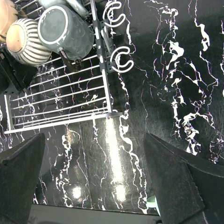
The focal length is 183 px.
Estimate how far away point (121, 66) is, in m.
0.351
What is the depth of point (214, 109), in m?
0.348
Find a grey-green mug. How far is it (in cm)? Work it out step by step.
Pixel: (66, 30)
Edges: (41, 16), (89, 50)
Apparent size = sqrt((89 - 41)^2 + (50 - 16)^2) = 59 px
True size ≈ 11.5 cm
Distance from the camera = focal length * true size / apparent size = 183 * 11.5 / 59 = 35.7 cm
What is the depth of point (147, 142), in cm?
13.9
